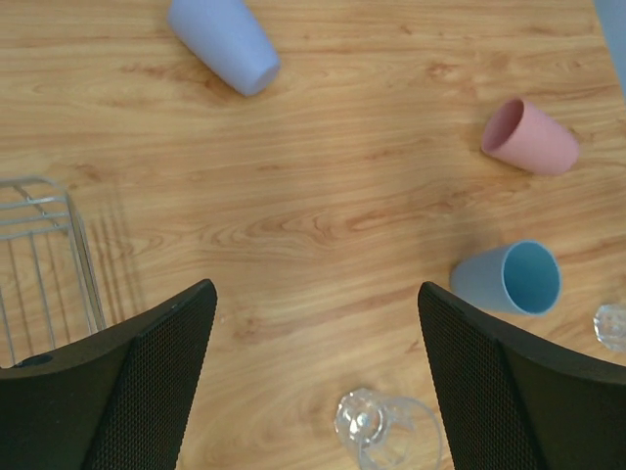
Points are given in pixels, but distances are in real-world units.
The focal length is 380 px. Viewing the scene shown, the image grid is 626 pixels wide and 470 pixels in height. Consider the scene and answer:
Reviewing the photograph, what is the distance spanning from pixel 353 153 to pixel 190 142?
0.191 metres

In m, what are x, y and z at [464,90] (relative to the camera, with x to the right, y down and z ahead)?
(0.206, -0.210, 0.540)

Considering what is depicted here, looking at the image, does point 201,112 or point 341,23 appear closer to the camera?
point 201,112

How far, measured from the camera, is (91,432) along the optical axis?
6.9 cm

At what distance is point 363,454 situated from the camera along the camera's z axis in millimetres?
411

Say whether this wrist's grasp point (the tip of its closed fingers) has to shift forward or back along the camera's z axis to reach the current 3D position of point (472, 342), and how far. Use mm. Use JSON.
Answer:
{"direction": "back", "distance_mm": 51}

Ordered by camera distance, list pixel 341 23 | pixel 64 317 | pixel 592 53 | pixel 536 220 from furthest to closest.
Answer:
pixel 592 53 → pixel 536 220 → pixel 341 23 → pixel 64 317

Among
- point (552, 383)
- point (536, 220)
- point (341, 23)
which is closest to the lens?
point (552, 383)

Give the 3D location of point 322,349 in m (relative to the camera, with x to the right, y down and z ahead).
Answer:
(0.003, 0.122, 0.420)

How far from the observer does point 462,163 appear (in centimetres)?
51.7

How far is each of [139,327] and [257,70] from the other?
13.66 inches

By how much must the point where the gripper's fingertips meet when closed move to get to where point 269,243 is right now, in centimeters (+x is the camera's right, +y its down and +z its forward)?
(-5.4, -1.4, 27.3)

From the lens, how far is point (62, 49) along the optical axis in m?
0.391

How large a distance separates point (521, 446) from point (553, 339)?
529 millimetres

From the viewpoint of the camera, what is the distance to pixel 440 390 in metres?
0.123

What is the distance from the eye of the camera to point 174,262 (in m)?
0.390

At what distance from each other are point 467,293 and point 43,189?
46.1cm

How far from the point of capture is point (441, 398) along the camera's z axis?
122 millimetres

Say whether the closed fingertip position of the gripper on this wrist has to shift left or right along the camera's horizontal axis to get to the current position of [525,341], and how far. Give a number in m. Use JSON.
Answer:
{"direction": "right", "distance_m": 0.050}

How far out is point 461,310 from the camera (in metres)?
0.111

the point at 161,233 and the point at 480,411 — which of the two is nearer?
the point at 480,411

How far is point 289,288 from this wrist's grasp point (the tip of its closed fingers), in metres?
0.275

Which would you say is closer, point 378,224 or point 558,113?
point 378,224

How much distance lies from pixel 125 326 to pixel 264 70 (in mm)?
348

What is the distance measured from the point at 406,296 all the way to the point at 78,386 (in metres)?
0.424

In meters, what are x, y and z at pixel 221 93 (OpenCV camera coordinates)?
(-0.112, -0.164, 0.434)

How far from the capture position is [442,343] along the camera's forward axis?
122 millimetres
